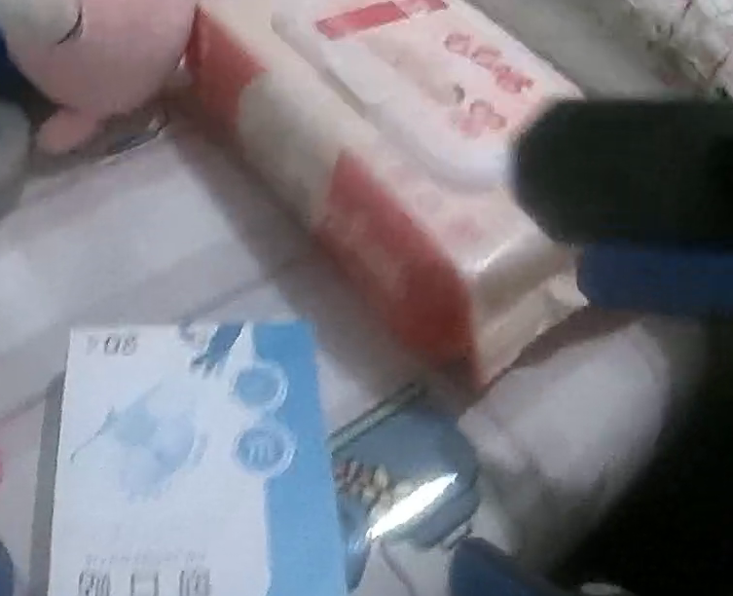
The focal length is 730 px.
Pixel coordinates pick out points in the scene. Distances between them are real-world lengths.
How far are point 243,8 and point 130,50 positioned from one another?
0.160 ft

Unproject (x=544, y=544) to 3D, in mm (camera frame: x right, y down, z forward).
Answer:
(58, 75, 215)

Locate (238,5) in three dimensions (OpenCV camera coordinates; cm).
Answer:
(-4.5, -11.4, 26.4)

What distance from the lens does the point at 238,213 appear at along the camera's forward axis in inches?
10.02

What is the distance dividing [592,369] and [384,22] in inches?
5.67

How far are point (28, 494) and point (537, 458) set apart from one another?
0.153 meters

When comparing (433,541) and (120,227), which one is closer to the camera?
(433,541)

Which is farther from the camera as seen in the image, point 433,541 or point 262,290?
point 262,290

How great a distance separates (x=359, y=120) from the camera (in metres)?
0.233

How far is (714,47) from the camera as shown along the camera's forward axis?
0.233m

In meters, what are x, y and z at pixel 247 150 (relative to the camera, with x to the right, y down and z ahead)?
(-0.042, -0.054, 0.260)

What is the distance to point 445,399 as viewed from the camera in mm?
225

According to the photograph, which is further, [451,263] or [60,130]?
[60,130]

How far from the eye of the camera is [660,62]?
24.7cm

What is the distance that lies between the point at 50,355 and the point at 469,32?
189 millimetres

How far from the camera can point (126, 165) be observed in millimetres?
260

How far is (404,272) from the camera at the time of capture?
214 mm

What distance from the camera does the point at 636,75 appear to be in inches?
9.95

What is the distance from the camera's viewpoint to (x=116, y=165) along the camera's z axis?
0.849ft

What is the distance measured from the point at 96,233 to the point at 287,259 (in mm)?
66

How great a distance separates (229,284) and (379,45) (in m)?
0.101
